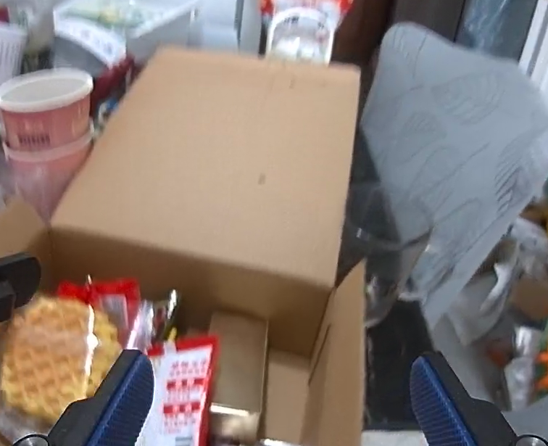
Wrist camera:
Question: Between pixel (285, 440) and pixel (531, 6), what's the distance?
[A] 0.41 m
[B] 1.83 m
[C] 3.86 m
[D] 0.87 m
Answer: B

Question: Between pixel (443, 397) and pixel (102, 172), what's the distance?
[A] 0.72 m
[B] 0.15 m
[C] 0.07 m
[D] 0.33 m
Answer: D

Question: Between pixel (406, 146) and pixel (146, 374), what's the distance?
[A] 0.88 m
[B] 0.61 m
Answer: B

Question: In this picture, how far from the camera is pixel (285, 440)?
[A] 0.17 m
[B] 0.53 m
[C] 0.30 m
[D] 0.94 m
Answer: C

